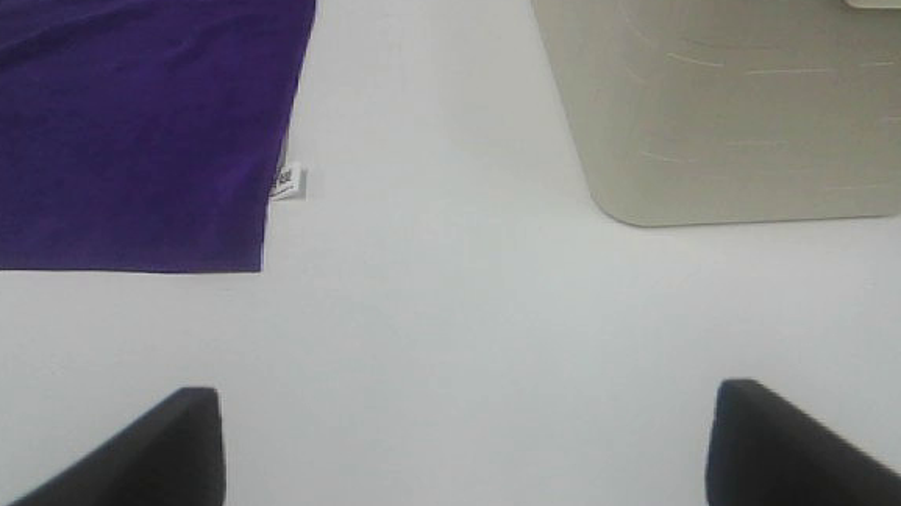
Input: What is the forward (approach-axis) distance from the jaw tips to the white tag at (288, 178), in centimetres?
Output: Close to 36.0 centimetres.
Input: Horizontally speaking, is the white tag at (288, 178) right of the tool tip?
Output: Nope.
